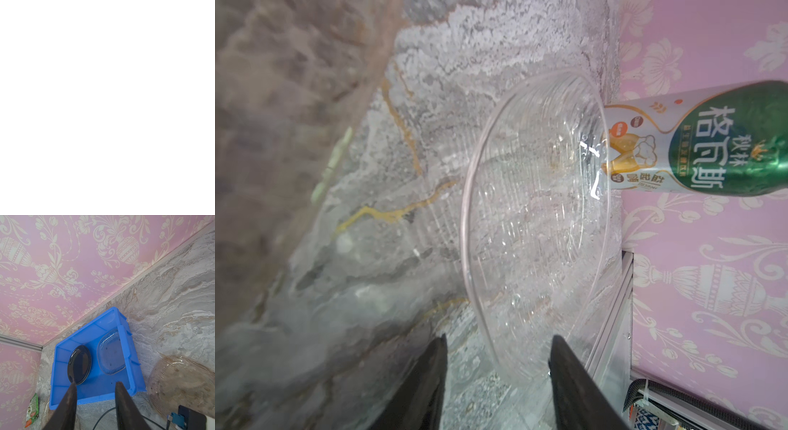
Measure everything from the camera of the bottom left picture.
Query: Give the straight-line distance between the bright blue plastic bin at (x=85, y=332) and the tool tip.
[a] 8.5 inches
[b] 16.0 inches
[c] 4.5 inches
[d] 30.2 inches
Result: [b]
